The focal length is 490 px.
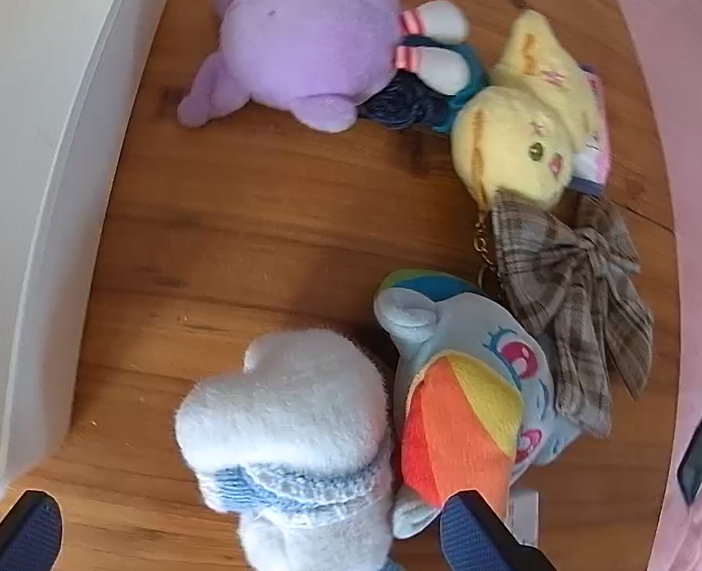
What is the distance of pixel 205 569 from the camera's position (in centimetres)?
21.5

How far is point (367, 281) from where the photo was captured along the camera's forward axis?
0.834 feet

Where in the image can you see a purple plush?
[301, 47]

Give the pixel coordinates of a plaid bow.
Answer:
[576, 291]

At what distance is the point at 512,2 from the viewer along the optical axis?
0.341 metres

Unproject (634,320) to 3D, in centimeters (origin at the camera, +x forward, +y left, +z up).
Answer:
(25.8, -17.5, -1.4)

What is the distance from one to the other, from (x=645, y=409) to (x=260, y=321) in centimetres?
27.8

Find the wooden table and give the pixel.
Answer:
(245, 228)

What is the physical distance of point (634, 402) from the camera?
11.79 inches

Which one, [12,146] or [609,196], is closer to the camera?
[12,146]

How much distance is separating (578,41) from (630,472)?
1.077 feet

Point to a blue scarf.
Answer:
(297, 493)

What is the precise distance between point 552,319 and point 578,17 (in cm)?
28.4

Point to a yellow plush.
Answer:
(521, 134)

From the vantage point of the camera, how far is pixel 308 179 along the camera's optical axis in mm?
259

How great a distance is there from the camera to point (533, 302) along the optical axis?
229 millimetres

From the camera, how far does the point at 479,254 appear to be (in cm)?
26.9

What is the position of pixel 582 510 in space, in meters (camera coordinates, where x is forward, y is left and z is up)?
(0.295, -0.177, -0.150)

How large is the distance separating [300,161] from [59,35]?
18.7 centimetres

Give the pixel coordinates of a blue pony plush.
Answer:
[466, 409]

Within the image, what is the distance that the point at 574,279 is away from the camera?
0.236 m
